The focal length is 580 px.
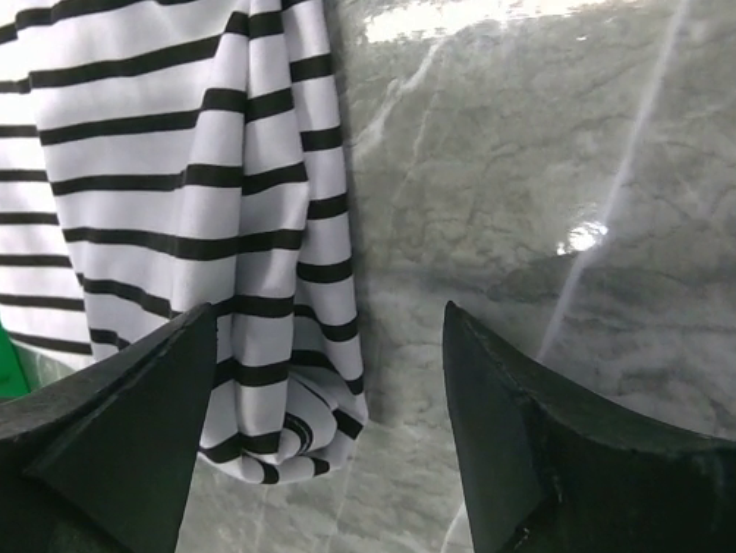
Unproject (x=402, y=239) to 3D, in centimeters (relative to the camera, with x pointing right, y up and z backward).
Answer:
(0.9, 1.0, -15.3)

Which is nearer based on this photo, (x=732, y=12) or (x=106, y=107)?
(x=732, y=12)

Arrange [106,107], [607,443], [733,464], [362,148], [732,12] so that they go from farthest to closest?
[106,107], [362,148], [732,12], [607,443], [733,464]

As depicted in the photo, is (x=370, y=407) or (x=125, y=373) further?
(x=370, y=407)

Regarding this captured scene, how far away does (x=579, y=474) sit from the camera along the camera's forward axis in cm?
6.2

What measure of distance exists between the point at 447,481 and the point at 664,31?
0.131 m

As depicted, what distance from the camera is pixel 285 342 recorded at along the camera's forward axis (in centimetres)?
15.9

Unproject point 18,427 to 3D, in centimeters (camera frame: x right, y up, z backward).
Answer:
(-4.4, -1.9, -7.2)

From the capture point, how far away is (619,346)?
0.418 ft

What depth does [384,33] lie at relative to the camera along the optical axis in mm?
134

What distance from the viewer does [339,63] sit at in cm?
14.5

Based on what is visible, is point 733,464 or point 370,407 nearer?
point 733,464

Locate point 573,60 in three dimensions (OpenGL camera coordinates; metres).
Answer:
(0.040, 0.042, -0.111)

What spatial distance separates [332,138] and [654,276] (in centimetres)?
8.2

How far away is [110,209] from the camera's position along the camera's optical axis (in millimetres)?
184

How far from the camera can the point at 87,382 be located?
0.094m

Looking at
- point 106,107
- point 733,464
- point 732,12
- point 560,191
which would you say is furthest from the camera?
point 106,107

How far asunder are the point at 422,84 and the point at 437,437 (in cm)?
10.0

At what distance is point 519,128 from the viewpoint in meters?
0.123

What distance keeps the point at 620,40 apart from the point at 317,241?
0.086 meters

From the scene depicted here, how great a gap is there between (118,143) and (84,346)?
9.9cm

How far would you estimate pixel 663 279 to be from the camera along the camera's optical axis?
117mm

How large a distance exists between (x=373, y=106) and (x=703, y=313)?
86 millimetres
